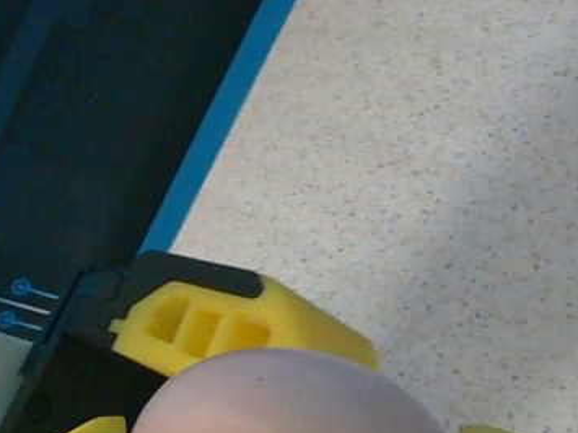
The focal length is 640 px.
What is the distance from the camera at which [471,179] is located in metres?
0.376

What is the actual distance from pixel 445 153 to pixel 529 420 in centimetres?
17.0

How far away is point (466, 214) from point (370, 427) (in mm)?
306

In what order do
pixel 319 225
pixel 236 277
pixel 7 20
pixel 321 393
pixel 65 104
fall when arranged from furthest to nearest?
1. pixel 65 104
2. pixel 7 20
3. pixel 319 225
4. pixel 236 277
5. pixel 321 393

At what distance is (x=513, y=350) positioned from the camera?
318 millimetres

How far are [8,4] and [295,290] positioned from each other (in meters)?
0.363

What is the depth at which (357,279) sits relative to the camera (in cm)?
41.8

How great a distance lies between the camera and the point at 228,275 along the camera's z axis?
5.50 inches

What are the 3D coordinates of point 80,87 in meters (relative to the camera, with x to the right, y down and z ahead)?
(-0.200, -0.124, 0.614)

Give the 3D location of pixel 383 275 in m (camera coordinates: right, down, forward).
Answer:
(0.059, 0.037, 0.401)

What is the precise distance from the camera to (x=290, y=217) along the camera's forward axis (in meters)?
0.494

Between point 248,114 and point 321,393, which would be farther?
point 248,114

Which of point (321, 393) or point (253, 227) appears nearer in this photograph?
point (321, 393)

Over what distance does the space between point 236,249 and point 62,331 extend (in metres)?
0.370

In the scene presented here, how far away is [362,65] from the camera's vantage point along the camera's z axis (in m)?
0.496

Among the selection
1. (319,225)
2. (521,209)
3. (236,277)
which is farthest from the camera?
(319,225)

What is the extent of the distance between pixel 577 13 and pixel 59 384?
341 mm

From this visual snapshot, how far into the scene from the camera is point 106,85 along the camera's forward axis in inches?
24.69

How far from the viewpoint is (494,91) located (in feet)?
1.272

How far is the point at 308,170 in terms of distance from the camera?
0.500 m

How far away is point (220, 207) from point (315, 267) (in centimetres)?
15.5

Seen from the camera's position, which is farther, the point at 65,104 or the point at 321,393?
the point at 65,104

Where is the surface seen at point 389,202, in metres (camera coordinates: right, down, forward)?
(0.067, -0.009, 0.421)
